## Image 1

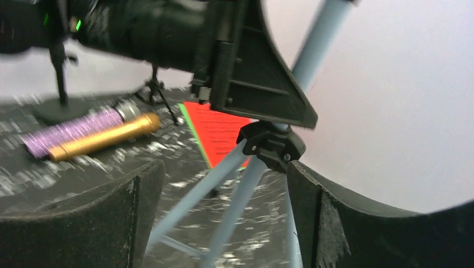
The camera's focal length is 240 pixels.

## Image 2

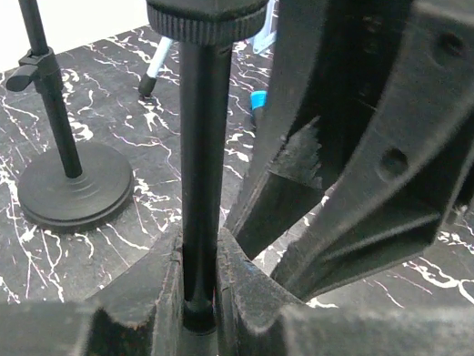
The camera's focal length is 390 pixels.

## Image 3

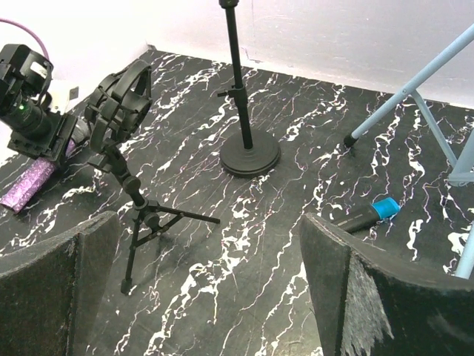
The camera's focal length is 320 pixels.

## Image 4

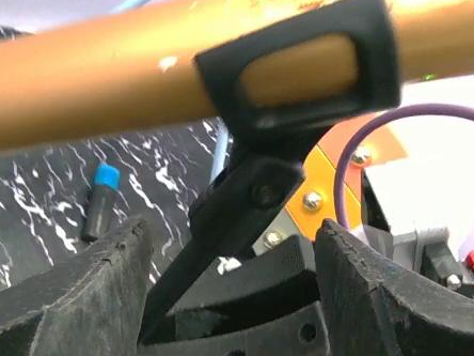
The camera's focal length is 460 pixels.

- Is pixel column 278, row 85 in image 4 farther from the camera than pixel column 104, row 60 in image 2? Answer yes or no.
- No.
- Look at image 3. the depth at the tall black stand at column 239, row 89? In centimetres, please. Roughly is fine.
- 48cm.
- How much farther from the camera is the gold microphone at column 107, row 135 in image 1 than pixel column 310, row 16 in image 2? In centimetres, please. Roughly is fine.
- 39cm.
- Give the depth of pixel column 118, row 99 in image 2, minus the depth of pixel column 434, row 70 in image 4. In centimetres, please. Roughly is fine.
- 39cm.
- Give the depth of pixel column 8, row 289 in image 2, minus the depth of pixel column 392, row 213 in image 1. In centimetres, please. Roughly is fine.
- 24cm.
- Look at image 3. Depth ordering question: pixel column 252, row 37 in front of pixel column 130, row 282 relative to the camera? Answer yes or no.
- No.
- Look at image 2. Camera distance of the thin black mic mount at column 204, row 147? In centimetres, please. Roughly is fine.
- 8cm.
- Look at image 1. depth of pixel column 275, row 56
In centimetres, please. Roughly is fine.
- 18cm.
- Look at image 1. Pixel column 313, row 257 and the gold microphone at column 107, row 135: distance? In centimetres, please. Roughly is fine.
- 52cm.
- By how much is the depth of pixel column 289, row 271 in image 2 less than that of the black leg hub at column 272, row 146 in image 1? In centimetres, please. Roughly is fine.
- 8cm.
